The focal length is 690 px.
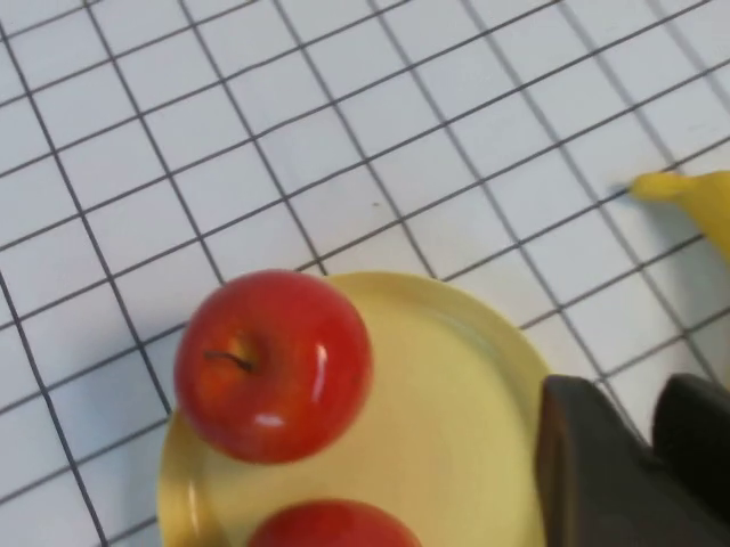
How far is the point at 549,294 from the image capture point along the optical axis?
0.358 m

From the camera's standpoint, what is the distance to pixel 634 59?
1.311ft

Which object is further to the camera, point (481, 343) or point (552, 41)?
point (552, 41)

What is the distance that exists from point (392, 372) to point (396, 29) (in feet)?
0.676

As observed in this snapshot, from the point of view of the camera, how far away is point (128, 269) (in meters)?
0.367

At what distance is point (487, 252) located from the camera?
0.365m

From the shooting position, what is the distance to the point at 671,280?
1.180 feet

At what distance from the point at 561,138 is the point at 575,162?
0.053 ft

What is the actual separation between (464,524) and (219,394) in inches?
8.03

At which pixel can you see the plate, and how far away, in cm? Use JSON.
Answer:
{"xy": [456, 388], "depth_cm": 34.3}

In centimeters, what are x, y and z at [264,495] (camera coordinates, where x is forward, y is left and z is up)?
(33.1, 4.6, -10.2)

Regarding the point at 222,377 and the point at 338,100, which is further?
the point at 338,100

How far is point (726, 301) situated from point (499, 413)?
0.306 meters

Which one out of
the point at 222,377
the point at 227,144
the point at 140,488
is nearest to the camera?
the point at 222,377

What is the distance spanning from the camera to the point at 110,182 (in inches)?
14.98

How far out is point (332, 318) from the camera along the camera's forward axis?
0.904ft

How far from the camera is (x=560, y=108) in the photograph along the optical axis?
0.392 m

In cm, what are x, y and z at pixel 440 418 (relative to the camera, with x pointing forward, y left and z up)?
(34.1, -4.0, -6.8)
